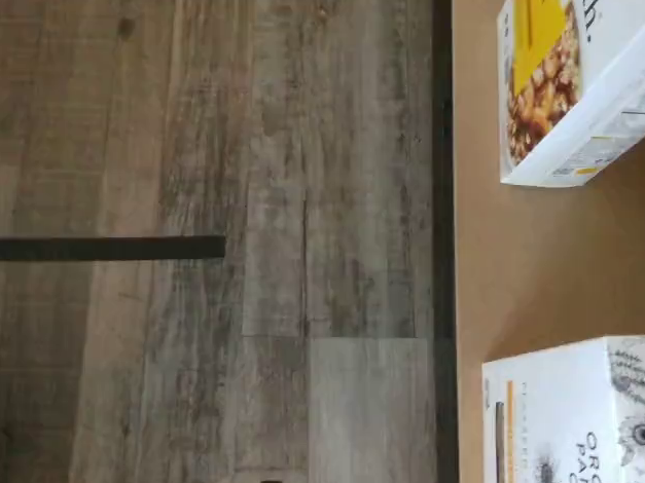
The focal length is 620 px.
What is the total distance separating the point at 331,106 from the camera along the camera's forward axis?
0.531 metres

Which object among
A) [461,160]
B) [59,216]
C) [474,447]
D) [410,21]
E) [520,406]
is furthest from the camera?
[410,21]

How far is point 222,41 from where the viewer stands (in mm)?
544

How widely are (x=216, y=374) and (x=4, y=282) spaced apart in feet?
0.593

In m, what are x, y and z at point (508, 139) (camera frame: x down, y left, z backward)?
(-0.069, -0.126, -0.419)

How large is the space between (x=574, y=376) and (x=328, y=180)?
296 millimetres

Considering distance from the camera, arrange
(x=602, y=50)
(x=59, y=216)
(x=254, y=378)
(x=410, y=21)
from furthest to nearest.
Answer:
(x=410, y=21) → (x=59, y=216) → (x=254, y=378) → (x=602, y=50)

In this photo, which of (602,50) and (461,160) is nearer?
(602,50)

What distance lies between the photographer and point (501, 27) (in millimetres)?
452

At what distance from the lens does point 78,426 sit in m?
0.461

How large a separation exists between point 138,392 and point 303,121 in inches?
9.99

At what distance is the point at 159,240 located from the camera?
49.8 cm

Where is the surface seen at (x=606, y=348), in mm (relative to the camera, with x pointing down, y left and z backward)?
(40, -106, -230)

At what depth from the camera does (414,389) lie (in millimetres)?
473

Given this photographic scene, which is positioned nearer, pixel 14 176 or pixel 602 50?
pixel 602 50

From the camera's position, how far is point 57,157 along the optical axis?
515 millimetres

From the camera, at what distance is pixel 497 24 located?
0.465m

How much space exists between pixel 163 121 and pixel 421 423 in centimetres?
32.1

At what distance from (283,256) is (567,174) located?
0.219 metres

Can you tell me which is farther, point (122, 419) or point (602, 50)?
point (122, 419)

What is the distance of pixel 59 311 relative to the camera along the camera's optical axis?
0.483 metres

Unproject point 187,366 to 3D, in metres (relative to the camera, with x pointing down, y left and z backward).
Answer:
(0.095, 0.103, -0.473)

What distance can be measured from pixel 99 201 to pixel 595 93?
0.375 m
